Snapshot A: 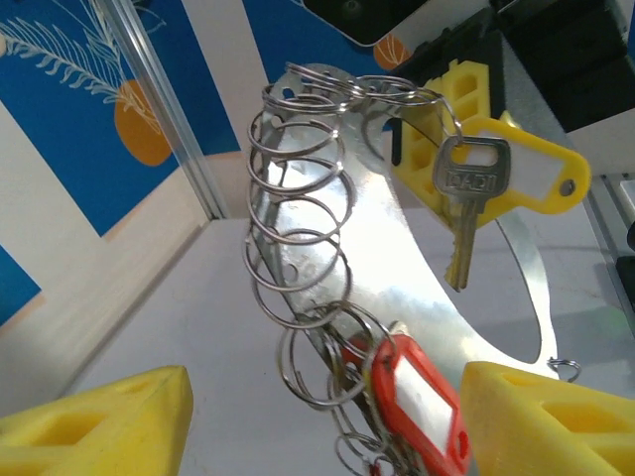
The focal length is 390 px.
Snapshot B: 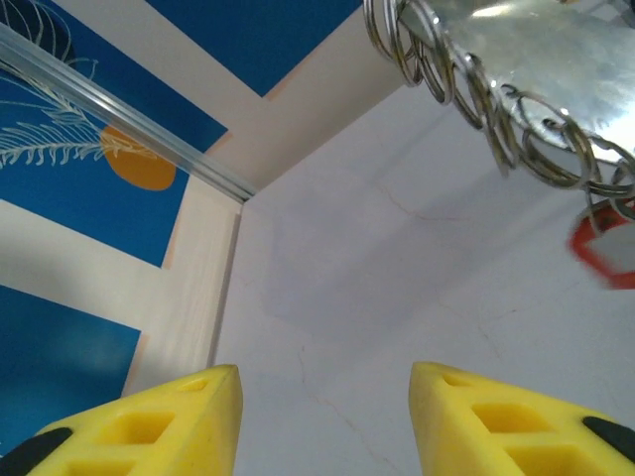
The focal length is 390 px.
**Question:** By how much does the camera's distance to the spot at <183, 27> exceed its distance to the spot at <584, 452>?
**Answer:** About 607 mm.

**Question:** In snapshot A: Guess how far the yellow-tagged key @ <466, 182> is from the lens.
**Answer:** About 134 mm.

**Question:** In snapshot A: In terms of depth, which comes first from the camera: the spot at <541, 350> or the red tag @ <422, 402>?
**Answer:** The red tag @ <422, 402>.

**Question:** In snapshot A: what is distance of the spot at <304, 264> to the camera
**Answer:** About 91 mm.

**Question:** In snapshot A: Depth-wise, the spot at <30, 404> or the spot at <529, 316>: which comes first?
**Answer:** The spot at <529, 316>.

